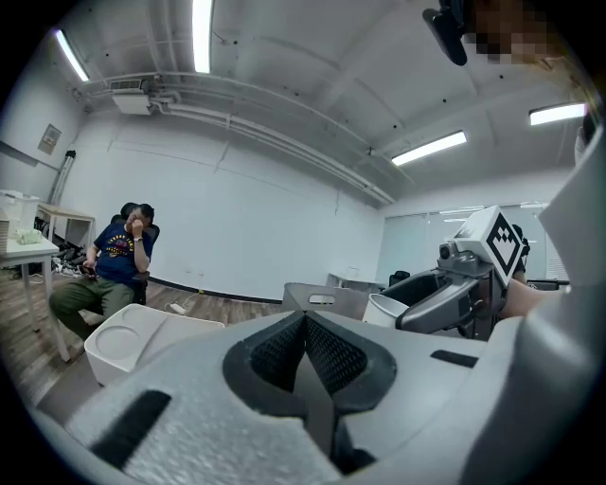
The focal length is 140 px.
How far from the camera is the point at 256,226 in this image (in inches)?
91.34

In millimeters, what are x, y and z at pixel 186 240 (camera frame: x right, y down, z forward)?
(-1820, -31, 1875)

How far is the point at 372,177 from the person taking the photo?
303.2cm

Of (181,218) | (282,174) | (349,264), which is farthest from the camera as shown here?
(349,264)

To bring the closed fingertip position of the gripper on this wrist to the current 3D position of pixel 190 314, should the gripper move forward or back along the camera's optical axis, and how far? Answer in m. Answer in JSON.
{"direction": "forward", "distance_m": 1.244}

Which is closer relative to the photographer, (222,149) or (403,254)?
(222,149)

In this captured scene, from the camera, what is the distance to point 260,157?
2.324 metres

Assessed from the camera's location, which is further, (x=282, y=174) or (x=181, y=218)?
(x=282, y=174)

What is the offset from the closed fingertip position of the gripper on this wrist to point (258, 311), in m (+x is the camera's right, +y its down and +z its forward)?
(-0.692, 1.023, 1.924)

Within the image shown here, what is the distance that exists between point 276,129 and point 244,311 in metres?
3.205

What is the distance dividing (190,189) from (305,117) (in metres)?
2.381

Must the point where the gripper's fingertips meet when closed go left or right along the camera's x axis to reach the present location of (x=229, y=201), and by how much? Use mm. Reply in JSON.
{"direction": "left", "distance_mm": 1191}

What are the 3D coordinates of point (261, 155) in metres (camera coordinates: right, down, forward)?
(-0.737, -1.585, 2.328)

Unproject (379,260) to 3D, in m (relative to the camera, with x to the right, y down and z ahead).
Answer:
(1.845, 0.453, 3.146)

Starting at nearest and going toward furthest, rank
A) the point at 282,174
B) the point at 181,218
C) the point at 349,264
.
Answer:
the point at 181,218
the point at 282,174
the point at 349,264

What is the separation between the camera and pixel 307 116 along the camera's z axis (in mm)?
2161

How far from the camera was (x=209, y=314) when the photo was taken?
60.45 inches

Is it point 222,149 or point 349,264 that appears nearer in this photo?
point 222,149

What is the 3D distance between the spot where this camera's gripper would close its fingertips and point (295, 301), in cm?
11.3

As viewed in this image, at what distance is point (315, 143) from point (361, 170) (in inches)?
46.45

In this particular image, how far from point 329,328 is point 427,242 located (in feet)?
10.463

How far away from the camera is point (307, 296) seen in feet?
1.121

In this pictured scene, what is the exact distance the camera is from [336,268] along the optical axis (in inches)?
117.20

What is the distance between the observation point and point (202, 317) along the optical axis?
1395mm

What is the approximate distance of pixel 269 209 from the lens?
2.405 metres

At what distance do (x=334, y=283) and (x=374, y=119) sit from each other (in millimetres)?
3416

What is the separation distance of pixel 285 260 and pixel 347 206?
1.853 m
